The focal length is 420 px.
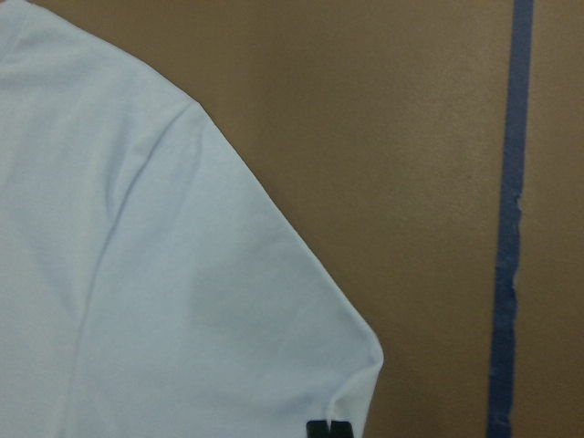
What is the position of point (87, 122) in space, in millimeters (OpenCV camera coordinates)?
(-125, -57, 255)

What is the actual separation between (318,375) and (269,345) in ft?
0.088

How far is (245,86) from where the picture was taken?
0.246 m

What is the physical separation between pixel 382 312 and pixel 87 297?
0.504ft

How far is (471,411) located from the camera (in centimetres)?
18.3

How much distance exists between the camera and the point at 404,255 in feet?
0.673

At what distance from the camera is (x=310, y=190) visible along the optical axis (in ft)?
0.728

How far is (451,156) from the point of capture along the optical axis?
0.707 feet

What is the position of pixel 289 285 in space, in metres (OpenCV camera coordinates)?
(-0.002, 0.034, 0.210)

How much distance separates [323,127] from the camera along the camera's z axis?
231 mm

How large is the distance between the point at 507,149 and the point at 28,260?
263mm

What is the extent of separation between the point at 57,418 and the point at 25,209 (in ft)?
0.386

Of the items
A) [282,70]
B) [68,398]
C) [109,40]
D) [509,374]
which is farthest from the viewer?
[109,40]

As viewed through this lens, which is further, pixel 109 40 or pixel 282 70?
pixel 109 40

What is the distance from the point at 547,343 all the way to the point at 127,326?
0.199 m

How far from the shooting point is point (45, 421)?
0.208 meters

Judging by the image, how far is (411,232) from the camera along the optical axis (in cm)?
20.8

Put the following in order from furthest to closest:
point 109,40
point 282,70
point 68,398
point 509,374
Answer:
point 109,40, point 282,70, point 68,398, point 509,374

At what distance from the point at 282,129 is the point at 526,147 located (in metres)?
0.126

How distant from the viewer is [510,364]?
0.185 meters

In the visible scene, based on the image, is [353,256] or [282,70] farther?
[282,70]

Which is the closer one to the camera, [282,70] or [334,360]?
[334,360]

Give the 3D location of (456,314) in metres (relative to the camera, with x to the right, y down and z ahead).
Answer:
(0.075, 0.045, 0.194)
